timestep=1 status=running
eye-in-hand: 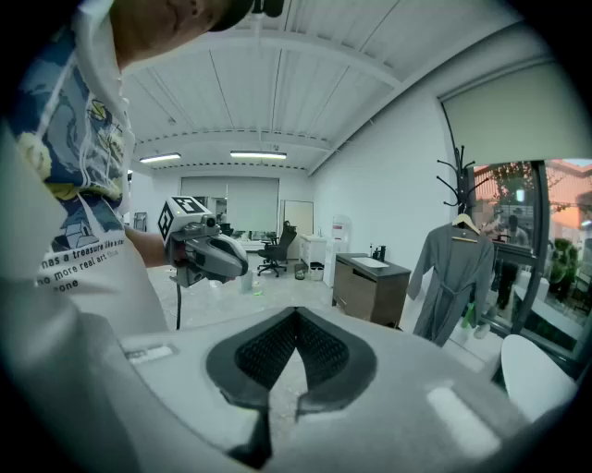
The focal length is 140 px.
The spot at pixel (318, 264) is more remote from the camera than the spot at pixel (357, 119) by 4.0 feet.
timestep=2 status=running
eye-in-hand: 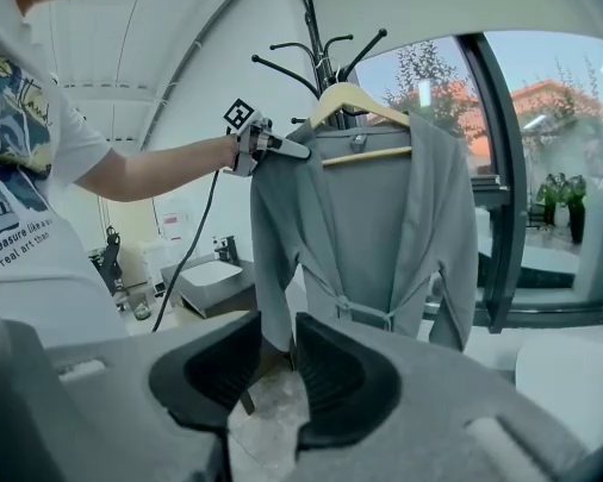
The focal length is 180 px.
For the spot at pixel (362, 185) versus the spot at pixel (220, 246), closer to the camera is the spot at pixel (362, 185).
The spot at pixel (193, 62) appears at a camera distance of 3.4 feet.
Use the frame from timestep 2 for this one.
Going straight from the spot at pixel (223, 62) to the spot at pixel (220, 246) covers 4.5 feet.
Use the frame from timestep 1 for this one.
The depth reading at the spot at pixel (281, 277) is 8.7 feet.
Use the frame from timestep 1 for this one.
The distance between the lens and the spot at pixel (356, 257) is 5.3 feet.
